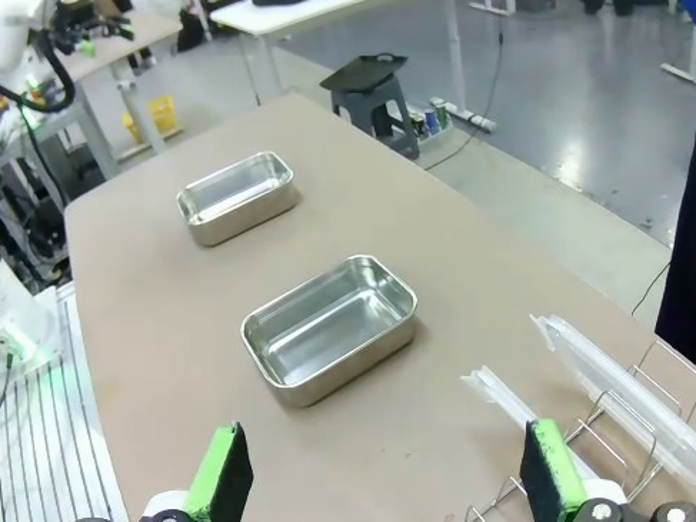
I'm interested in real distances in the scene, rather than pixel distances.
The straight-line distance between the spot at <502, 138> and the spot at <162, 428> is 2329 millimetres.
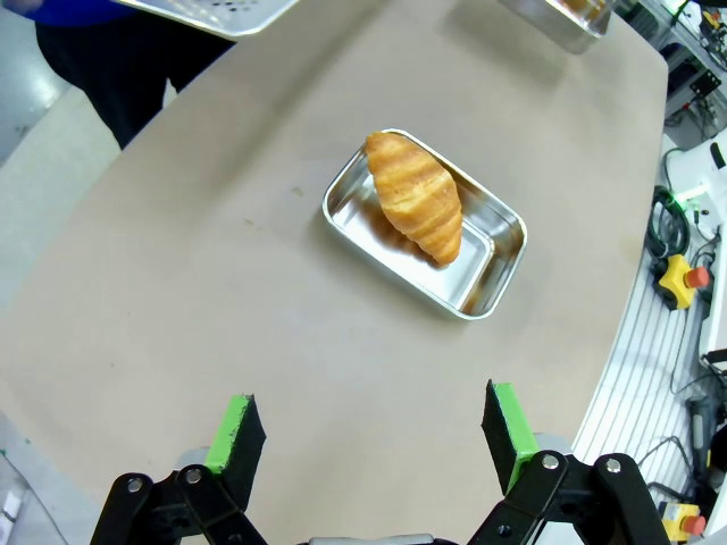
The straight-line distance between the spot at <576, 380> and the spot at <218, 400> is 386 millimetres.
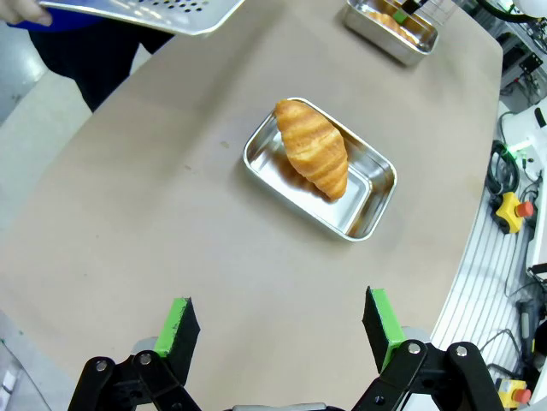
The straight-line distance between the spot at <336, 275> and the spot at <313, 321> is 68 millimetres.
